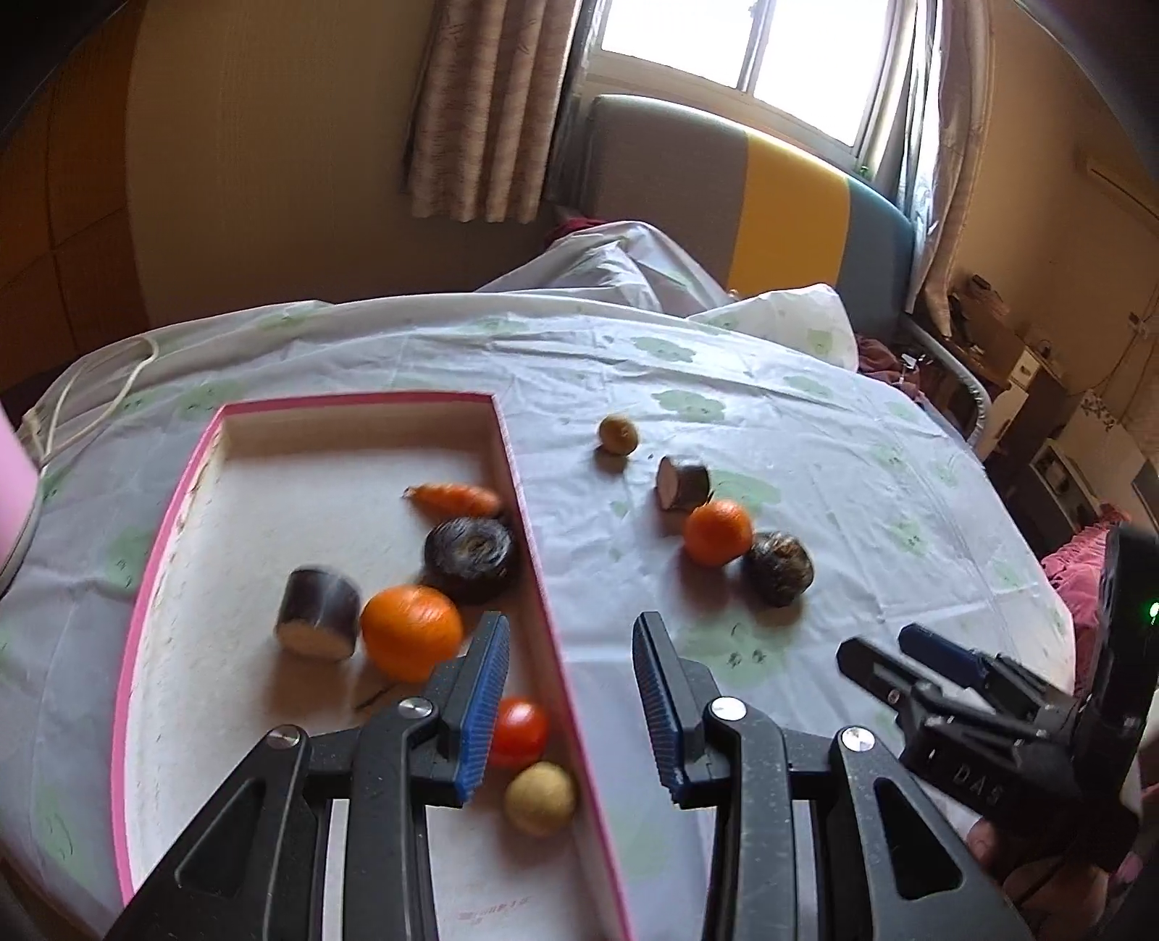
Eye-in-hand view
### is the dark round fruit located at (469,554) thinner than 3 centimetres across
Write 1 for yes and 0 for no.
0

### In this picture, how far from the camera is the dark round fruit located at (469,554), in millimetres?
194 millimetres

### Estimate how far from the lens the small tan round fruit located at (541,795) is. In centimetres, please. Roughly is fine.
13 centimetres

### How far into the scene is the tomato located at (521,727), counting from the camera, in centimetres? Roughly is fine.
15 centimetres

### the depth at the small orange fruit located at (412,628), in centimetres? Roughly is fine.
15 centimetres

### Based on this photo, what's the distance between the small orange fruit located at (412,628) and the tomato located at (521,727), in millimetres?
54 millimetres

